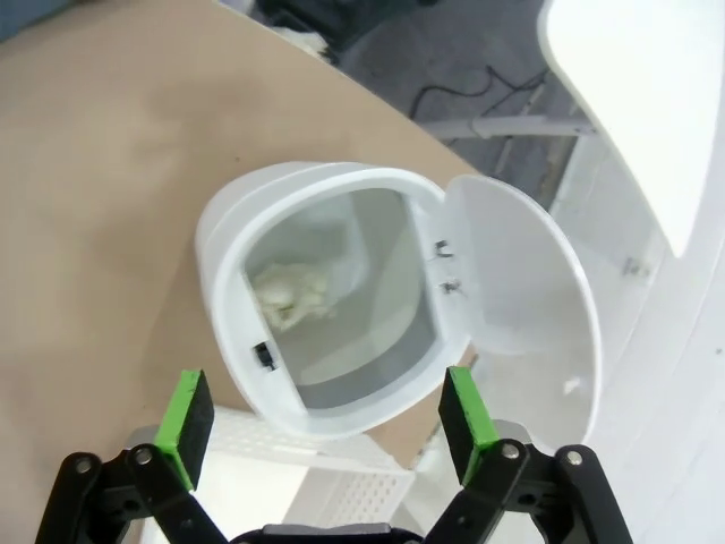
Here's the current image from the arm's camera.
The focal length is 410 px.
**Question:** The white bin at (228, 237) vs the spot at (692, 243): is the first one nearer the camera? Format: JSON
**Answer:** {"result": true}

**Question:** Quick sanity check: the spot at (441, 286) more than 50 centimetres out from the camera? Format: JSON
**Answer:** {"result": false}

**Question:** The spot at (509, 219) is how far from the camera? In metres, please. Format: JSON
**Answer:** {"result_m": 0.133}

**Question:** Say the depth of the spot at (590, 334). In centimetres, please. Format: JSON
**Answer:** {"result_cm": 10.2}

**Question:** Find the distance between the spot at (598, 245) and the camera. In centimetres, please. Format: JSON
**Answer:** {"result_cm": 139.4}

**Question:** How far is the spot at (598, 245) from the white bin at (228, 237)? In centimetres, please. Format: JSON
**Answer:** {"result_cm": 156.4}

